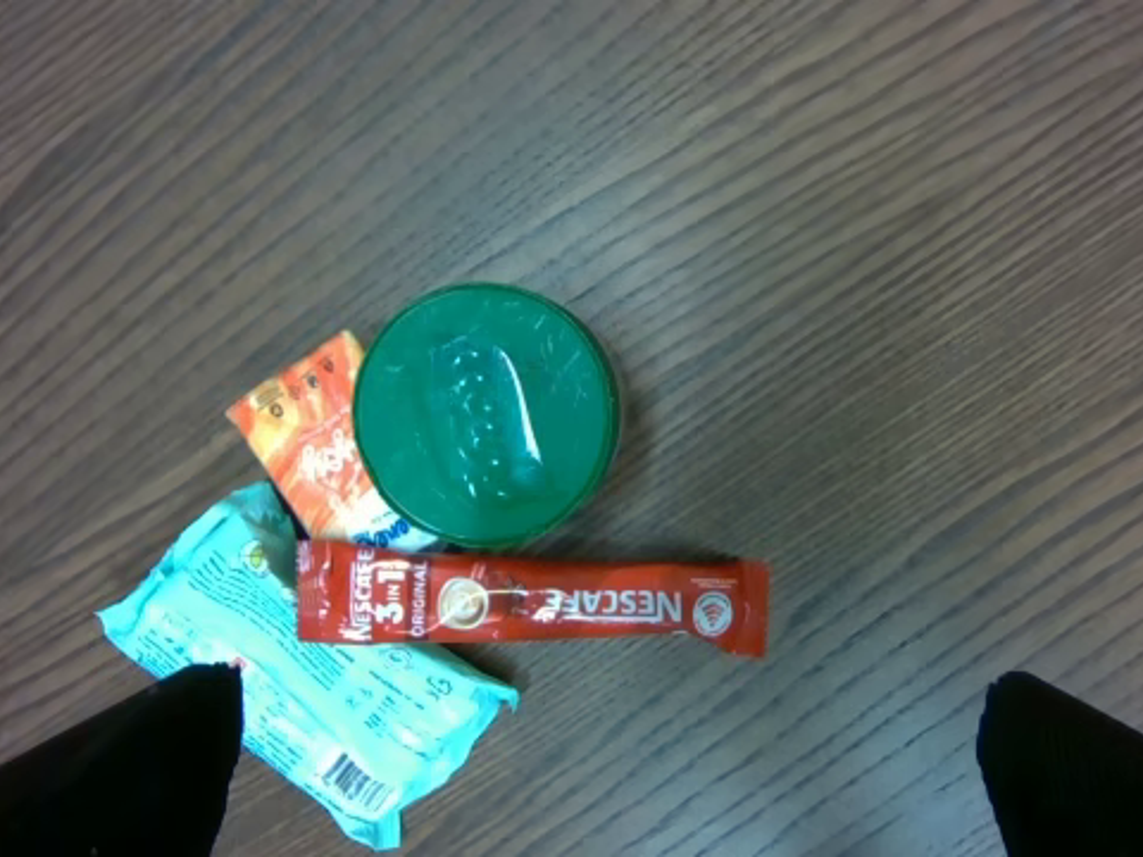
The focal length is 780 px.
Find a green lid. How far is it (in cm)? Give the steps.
Location: (486, 413)
Endpoints: (486, 284), (486, 546)
Span in the image = 546 - 284 = 262 px
True span ≈ 6.7 cm
Depth = focal length * true span / span in the image = 780 * 6.7 / 262 = 19.9 cm
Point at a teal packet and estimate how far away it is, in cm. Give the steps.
Location: (370, 715)
Endpoints: (170, 547), (446, 778)
Span in the image = sqrt((446 - 170)^2 + (778 - 547)^2) = 360 px
True span ≈ 12.3 cm
Depth = focal length * true span / span in the image = 780 * 12.3 / 360 = 26.6 cm
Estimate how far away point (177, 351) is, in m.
0.280
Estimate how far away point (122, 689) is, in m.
0.289
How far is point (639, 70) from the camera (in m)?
0.266
